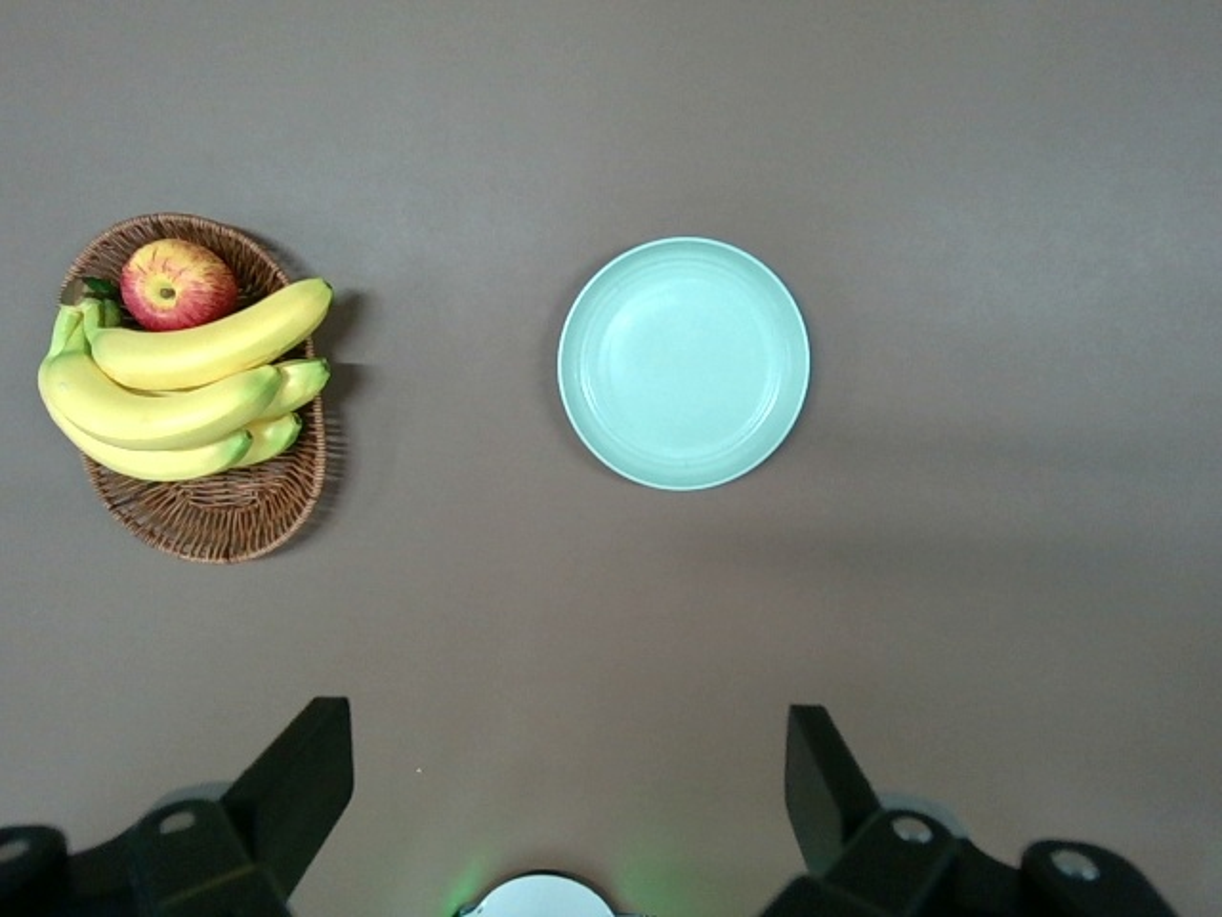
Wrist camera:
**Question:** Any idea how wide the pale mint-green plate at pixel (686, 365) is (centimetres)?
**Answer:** 19.9 centimetres

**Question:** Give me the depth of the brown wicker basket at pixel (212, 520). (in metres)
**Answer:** 0.627 metres

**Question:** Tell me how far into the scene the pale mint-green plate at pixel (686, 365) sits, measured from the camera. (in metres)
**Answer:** 0.603 metres

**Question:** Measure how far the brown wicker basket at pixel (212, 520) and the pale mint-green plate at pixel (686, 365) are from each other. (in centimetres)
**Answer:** 42.2 centimetres

